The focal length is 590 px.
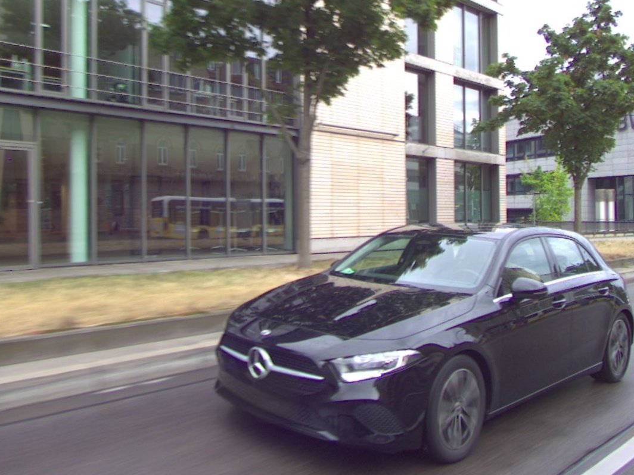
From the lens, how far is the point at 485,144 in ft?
97.5

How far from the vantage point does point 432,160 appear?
1037 inches

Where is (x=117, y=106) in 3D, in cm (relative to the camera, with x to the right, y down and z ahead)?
(-535, -336, 1522)

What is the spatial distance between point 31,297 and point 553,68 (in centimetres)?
1947

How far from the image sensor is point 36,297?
23.8 ft

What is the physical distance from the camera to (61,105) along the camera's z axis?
1411 cm

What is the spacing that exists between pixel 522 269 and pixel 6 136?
49.3ft

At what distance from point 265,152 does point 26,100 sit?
7.91m

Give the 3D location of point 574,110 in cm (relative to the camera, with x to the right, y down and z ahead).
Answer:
(901, -435, 2176)

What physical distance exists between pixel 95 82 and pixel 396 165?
12674 millimetres

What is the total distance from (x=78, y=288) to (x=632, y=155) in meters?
56.8

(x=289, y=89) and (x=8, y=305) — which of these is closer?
(x=8, y=305)

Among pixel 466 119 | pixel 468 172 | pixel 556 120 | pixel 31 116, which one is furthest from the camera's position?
pixel 468 172

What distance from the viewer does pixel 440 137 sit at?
26.1 metres

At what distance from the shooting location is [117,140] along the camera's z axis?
663 inches

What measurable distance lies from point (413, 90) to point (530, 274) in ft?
78.1

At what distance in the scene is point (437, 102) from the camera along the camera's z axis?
2593 centimetres

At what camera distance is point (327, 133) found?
20864 mm

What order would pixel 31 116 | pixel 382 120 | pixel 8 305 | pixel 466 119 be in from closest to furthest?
pixel 8 305 < pixel 31 116 < pixel 382 120 < pixel 466 119

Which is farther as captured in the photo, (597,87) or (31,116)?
(597,87)

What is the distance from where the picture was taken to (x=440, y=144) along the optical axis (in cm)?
2610

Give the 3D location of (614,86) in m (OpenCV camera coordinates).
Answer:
(9.94, -4.93, 20.91)

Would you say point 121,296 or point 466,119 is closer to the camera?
point 121,296
